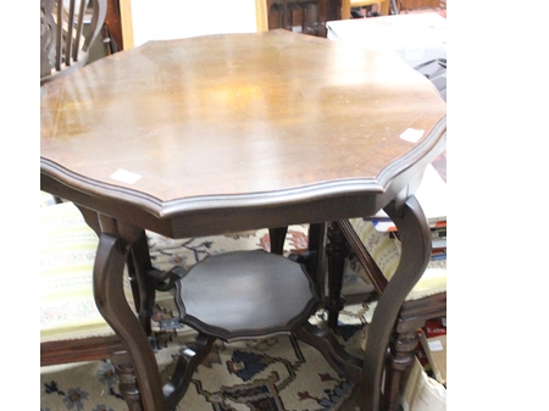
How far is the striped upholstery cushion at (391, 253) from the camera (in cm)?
107.5
